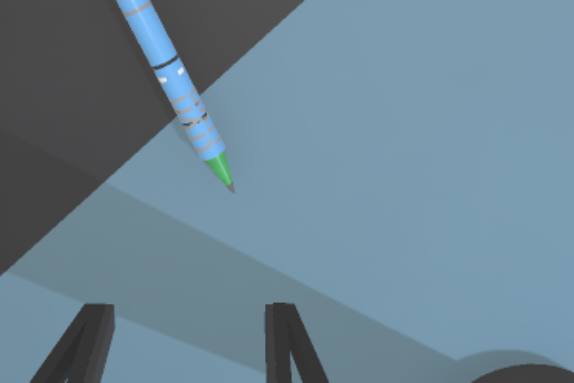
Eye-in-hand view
I'm aiming for the marker at <141, 16>: left or right from here?
Answer: Left.
I want to know how far the marker at <141, 16> is from the camera.
Answer: Roughly 29.8 cm.
Tell me the end-effector-frame translation to point <338, 321>.
Answer: Right by 5.1 cm, down by 14.9 cm and forward by 19.8 cm.
